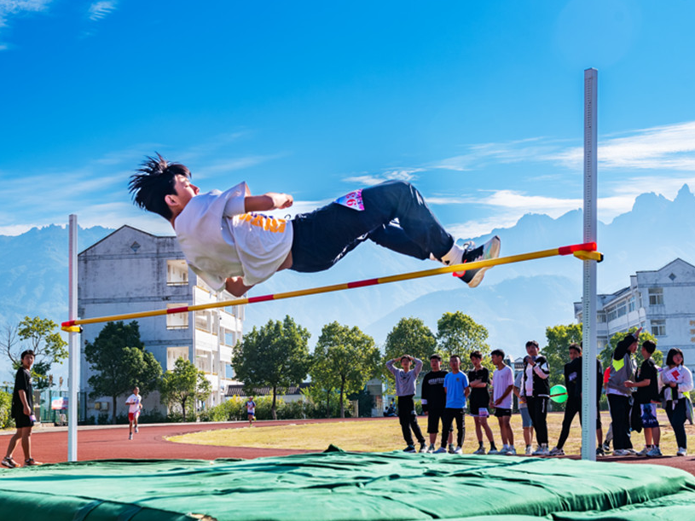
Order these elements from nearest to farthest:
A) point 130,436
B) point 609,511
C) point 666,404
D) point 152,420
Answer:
point 609,511
point 666,404
point 130,436
point 152,420

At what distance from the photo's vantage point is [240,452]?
13.9 metres

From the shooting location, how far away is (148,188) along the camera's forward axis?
440cm

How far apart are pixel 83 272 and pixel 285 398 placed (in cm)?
2712

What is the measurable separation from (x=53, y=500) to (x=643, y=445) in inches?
461

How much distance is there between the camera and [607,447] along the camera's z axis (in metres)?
10.1

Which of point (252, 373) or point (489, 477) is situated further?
point (252, 373)

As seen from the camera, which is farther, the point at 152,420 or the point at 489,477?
the point at 152,420

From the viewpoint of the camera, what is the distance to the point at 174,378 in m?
37.3

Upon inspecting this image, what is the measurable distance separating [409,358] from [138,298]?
3132 centimetres

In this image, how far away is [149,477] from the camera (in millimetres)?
3112

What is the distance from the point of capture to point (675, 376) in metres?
9.75

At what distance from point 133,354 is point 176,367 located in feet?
7.07

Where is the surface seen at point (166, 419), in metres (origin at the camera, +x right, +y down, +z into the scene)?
(-8.74, 7.66, 37.49)

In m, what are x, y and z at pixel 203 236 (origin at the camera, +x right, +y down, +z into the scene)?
(-0.77, -0.13, 4.15)

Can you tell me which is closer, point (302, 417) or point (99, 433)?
point (99, 433)

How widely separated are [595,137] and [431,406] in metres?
6.34

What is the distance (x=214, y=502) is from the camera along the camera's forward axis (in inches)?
83.3

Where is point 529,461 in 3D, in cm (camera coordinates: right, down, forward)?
(84, 93, 359)

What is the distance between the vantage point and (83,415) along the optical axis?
127 feet

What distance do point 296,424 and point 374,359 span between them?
10.7 m

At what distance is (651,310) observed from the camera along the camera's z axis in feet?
202

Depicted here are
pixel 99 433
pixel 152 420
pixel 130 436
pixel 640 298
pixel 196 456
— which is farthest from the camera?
pixel 640 298
